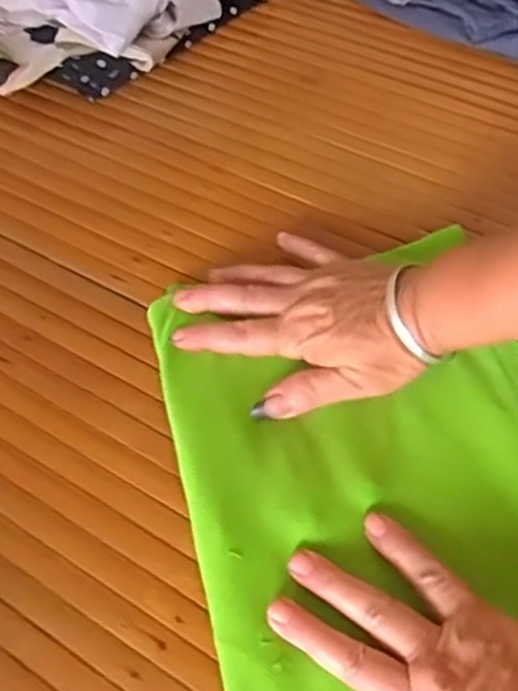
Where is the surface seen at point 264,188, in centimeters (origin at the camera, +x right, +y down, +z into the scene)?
(0.5, -11.4, 54.6)

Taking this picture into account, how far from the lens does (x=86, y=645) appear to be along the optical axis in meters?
0.37

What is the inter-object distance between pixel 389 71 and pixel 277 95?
9.7cm

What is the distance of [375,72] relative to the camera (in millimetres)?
625

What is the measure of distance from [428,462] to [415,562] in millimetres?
59

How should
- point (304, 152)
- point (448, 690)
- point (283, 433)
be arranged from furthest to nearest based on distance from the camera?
point (304, 152) > point (283, 433) > point (448, 690)

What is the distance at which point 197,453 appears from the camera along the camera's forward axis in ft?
1.29

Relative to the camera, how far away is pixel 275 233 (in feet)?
1.70

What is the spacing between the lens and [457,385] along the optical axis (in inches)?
16.04

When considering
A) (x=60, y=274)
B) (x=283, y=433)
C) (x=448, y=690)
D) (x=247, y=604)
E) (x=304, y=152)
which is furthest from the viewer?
(x=304, y=152)

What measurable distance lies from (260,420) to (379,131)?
0.28 metres

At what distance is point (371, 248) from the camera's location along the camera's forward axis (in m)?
0.51

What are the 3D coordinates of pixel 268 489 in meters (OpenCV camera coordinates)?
(0.005, 0.072, 0.376)

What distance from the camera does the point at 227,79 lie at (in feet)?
2.08

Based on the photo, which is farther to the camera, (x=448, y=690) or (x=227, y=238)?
(x=227, y=238)

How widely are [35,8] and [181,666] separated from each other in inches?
20.12

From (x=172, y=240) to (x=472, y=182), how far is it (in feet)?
0.72

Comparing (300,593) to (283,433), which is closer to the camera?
(300,593)

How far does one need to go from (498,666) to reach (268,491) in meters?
0.14

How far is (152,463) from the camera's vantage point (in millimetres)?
422

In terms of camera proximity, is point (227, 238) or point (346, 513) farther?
point (227, 238)

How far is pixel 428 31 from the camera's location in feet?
2.11

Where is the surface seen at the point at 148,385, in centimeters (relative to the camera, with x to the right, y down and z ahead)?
(-6.5, 2.3, 45.0)
